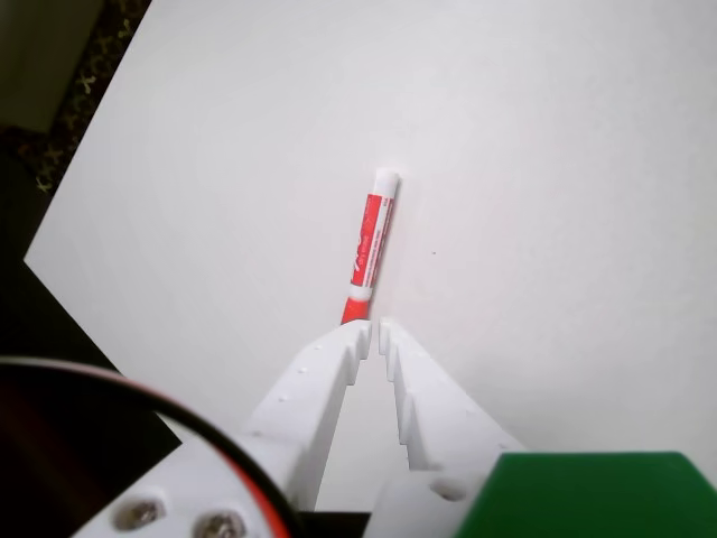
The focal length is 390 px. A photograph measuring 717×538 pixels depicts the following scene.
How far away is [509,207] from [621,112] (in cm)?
8.9

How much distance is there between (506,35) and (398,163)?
0.110 metres

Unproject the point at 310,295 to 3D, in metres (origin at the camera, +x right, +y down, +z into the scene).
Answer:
(-0.038, 0.018, 0.328)

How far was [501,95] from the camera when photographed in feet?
0.885

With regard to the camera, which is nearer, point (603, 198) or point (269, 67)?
point (603, 198)

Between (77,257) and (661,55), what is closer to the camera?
(661,55)

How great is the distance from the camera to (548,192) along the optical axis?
0.868 feet

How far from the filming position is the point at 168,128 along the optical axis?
363mm

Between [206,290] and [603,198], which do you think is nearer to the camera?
[603,198]

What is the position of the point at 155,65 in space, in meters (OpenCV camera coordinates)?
(-0.188, -0.195, 0.364)

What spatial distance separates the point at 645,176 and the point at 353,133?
0.660 feet

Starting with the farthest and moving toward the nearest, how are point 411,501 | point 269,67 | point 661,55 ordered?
1. point 269,67
2. point 661,55
3. point 411,501

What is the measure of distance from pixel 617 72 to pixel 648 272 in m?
0.130

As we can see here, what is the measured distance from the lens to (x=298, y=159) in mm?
322

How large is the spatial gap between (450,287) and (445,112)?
0.417 feet

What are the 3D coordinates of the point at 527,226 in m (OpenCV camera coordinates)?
(0.118, -0.033, 0.270)

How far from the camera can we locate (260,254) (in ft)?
1.114

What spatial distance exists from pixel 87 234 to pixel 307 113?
0.883ft

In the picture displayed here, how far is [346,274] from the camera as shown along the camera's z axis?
31.7cm

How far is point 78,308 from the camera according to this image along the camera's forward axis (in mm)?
415

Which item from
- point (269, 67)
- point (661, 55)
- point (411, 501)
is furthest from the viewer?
point (269, 67)

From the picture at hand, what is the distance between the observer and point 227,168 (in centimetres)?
34.4

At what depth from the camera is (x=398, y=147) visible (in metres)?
0.294
